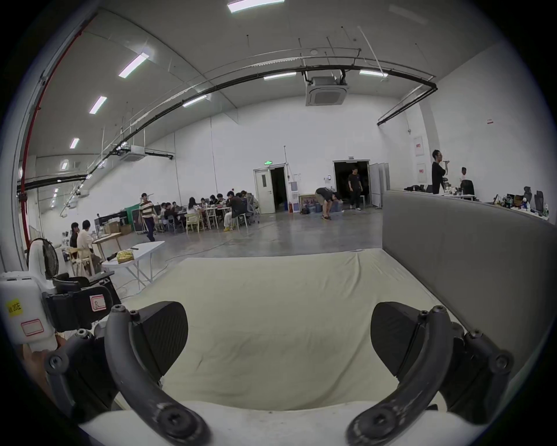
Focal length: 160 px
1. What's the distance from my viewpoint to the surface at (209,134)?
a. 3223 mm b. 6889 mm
b
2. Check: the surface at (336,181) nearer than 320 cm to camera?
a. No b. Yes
a
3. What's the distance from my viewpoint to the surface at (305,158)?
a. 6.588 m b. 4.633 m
a
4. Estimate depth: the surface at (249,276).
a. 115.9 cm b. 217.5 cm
a
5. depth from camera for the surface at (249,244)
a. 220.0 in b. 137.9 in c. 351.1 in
b
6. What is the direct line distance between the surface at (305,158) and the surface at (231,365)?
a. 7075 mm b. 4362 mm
a
